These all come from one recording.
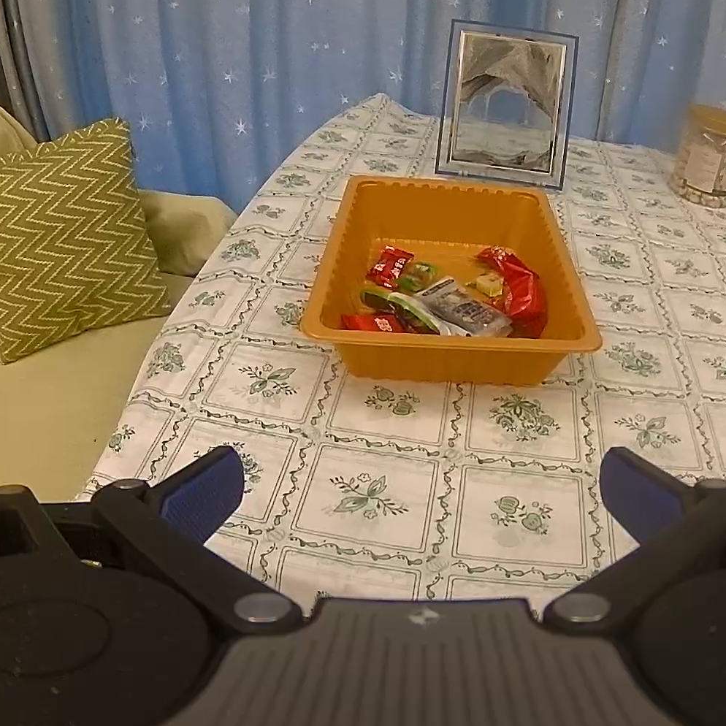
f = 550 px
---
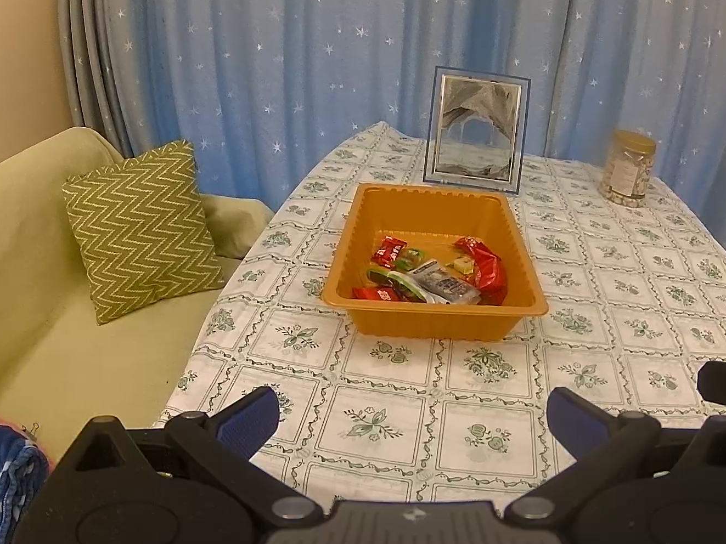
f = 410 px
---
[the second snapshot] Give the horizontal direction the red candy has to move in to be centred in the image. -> left
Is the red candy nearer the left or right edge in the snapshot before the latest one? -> right
